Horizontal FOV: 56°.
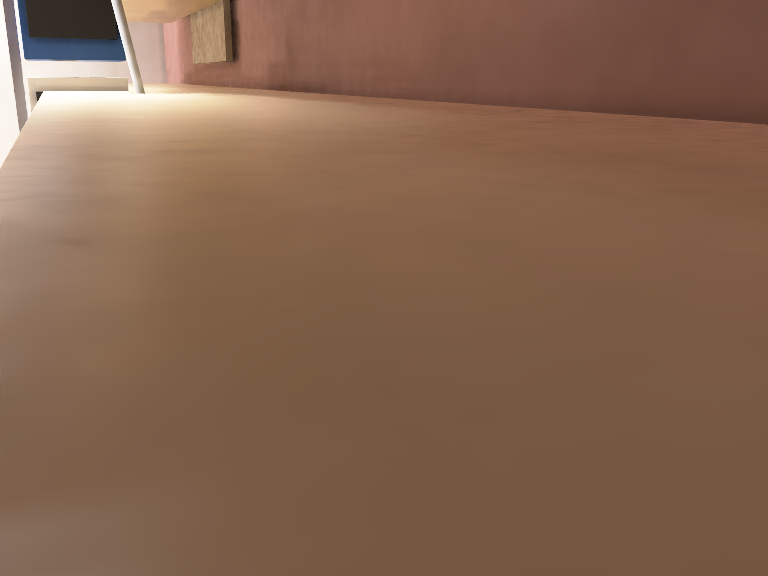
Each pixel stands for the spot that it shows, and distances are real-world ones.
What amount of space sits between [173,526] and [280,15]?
104.96 inches

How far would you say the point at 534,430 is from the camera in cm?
10.0

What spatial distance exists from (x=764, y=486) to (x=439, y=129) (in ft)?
2.04

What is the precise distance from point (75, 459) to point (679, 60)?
1.00 meters

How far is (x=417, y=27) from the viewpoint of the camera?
160.6 cm

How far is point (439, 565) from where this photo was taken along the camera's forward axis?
72 mm

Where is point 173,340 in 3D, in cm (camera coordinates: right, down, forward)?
(-3.8, 1.0, 13.3)

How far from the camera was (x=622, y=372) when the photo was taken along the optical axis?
120mm

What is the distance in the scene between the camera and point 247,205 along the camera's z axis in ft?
0.89

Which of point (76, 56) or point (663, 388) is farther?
point (76, 56)

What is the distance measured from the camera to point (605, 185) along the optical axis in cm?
33.1

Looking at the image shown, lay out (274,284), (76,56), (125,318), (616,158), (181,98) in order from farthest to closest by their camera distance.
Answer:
(76,56)
(181,98)
(616,158)
(274,284)
(125,318)

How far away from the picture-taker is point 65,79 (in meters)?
2.16

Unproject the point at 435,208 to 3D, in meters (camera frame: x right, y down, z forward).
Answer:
(0.019, -0.029, 0.269)

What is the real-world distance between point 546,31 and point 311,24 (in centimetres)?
123.0

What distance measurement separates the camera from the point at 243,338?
0.13 metres

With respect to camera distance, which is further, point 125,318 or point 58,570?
point 125,318

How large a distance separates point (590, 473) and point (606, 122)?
2.589 feet

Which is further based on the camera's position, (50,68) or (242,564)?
(50,68)

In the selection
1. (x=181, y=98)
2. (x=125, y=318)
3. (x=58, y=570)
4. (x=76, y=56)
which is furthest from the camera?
(x=76, y=56)

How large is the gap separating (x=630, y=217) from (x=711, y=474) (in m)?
0.18

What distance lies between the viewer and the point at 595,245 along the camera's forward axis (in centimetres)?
21.1

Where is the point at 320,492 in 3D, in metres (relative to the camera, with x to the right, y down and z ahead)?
(-0.007, 0.024, 0.084)
